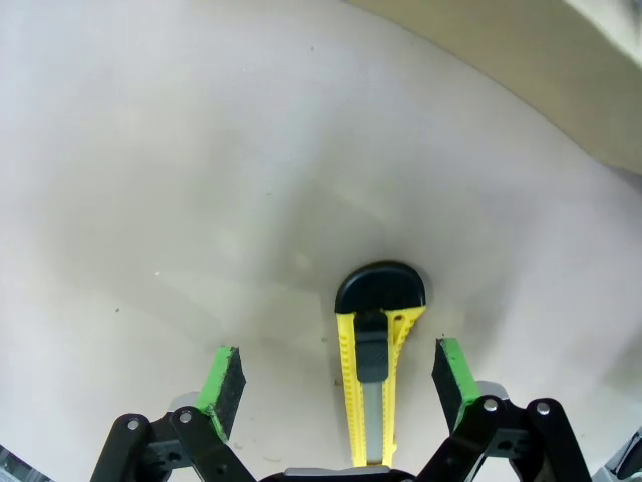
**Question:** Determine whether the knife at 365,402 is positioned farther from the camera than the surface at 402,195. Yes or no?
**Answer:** yes

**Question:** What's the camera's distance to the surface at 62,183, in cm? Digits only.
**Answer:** 13.7

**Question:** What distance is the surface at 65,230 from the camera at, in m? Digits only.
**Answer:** 0.145

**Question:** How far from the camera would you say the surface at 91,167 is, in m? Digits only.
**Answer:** 0.134

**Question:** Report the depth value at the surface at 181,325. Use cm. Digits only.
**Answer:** 16.1

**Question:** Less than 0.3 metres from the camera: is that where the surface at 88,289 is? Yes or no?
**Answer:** yes

